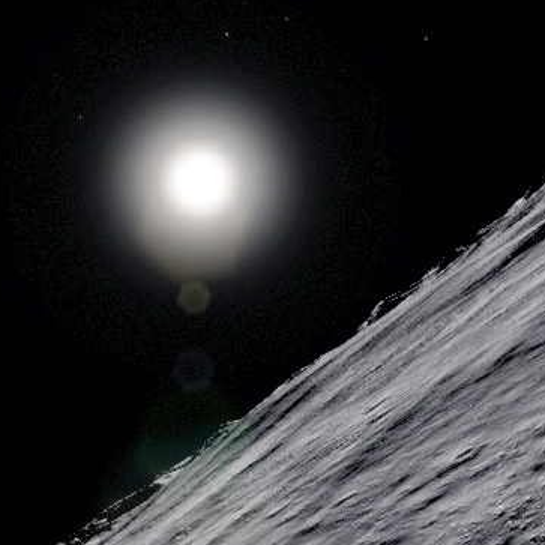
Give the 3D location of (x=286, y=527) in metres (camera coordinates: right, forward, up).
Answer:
(0.37, 14.00, -7.82)

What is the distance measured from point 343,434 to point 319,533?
11035 millimetres

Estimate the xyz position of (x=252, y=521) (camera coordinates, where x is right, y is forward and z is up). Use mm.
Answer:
(-796, 17712, -9753)

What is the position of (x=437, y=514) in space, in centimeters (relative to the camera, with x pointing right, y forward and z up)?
(288, 871, -438)

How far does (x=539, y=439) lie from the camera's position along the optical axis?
9.08 metres

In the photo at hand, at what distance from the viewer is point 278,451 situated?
33473 mm

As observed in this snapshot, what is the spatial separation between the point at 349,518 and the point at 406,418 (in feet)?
21.1

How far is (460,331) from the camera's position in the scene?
26120mm

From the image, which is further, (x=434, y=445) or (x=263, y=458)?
(x=263, y=458)

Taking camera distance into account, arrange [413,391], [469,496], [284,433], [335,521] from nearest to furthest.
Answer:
[469,496], [335,521], [413,391], [284,433]

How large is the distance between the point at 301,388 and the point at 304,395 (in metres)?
9.12

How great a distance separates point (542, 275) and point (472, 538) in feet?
63.0

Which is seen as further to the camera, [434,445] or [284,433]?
[284,433]

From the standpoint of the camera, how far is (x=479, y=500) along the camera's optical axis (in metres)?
8.25

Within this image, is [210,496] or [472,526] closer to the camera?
[472,526]

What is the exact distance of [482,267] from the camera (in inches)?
1833

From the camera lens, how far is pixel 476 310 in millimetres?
28539

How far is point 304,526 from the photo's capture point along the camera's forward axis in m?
13.0

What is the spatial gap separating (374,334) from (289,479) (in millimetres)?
43297

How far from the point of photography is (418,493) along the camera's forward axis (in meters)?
10.2

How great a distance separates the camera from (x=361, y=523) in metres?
10.6

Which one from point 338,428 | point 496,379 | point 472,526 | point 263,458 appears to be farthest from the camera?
point 263,458

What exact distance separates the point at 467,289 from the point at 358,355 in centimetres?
1649
